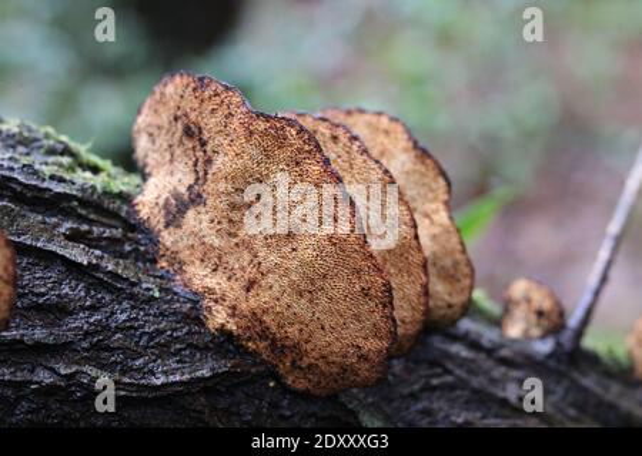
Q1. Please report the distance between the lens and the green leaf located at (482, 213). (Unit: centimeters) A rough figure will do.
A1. 33 cm.

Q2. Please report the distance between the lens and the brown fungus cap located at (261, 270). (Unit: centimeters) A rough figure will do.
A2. 21 cm.

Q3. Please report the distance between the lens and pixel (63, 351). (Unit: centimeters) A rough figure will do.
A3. 21 cm.

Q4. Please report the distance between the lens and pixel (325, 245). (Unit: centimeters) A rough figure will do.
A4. 21 cm.

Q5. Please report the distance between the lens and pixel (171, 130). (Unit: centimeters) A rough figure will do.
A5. 23 cm.

